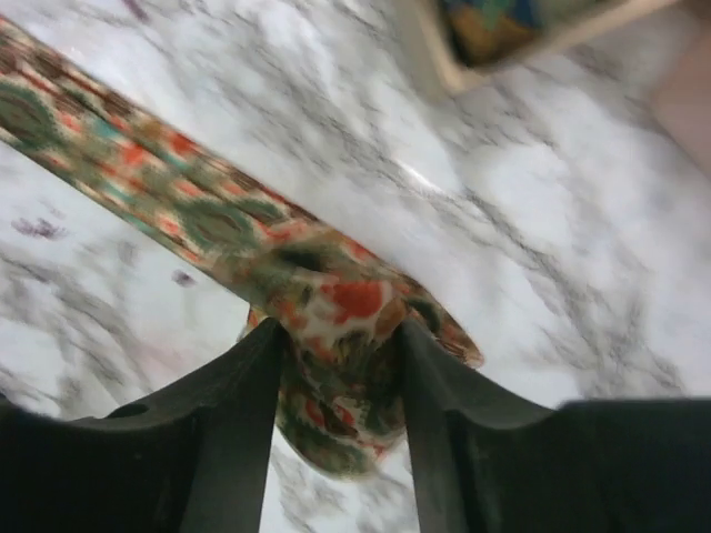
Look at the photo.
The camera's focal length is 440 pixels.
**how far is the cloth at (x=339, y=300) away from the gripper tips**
18 mm

